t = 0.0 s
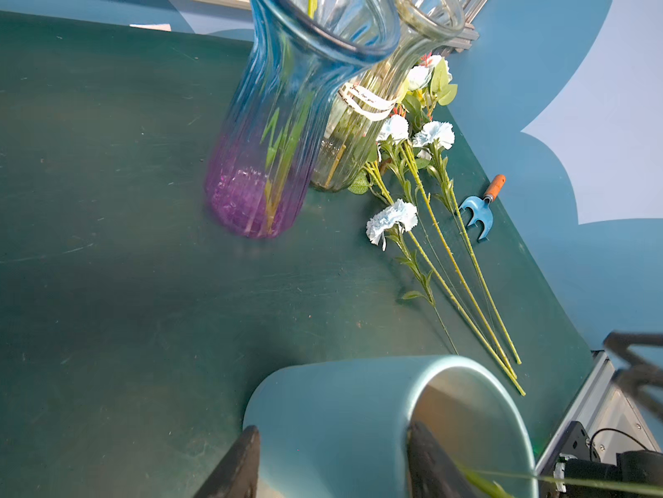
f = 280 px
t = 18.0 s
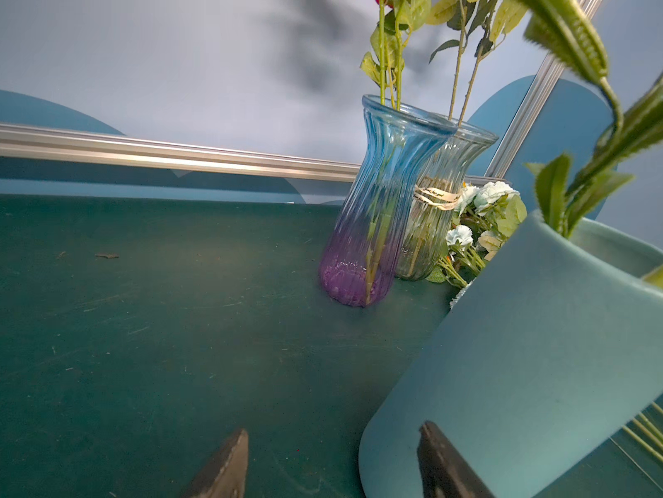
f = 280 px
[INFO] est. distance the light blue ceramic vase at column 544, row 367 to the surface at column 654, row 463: 363 mm
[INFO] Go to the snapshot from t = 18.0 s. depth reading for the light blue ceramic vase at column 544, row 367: 101 mm
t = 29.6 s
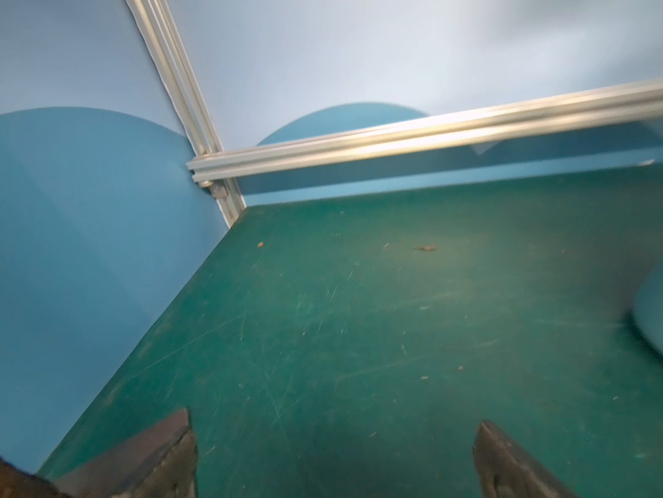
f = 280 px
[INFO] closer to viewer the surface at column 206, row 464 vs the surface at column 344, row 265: the surface at column 206, row 464
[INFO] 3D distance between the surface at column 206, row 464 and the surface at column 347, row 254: 217 mm
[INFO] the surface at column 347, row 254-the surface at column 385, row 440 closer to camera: the surface at column 385, row 440
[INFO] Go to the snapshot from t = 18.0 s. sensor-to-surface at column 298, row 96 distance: 489 mm
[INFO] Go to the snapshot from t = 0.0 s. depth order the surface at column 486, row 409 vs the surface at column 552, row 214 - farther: the surface at column 552, row 214
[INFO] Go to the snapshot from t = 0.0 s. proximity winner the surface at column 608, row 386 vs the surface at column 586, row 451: the surface at column 586, row 451
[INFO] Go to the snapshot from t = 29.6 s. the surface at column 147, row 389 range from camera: 234 mm
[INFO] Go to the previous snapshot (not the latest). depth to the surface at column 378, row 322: 345 mm
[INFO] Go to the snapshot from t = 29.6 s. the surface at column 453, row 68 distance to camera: 362 mm
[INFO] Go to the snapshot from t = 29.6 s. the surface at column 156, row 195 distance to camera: 394 mm
